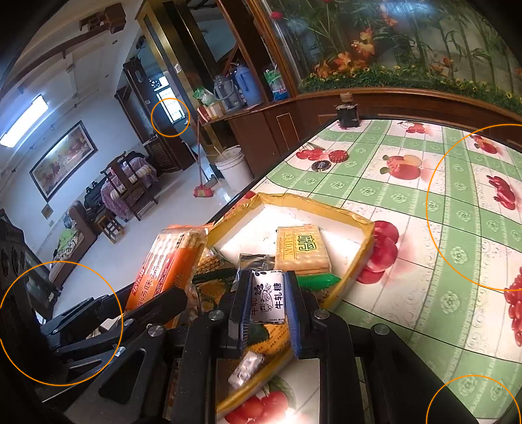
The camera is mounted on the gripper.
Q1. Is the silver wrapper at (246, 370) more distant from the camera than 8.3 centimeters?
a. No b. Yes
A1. b. Yes

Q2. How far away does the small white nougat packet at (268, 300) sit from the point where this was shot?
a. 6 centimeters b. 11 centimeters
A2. b. 11 centimeters

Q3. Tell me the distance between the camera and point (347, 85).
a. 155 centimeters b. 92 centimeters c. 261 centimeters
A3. b. 92 centimeters

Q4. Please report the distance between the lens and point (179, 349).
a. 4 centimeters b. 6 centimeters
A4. b. 6 centimeters

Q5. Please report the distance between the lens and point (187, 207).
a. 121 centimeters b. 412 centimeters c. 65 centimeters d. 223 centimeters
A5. d. 223 centimeters

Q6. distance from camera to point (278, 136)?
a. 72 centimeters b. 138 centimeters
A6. b. 138 centimeters

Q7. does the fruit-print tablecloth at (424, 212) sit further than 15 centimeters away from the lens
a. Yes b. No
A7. a. Yes

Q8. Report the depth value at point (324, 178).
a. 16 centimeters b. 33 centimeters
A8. b. 33 centimeters

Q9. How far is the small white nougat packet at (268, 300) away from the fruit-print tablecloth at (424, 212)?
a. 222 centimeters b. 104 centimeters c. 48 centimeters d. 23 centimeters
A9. d. 23 centimeters

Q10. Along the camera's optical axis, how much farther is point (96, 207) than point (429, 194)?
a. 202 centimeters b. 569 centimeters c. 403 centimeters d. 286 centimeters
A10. d. 286 centimeters

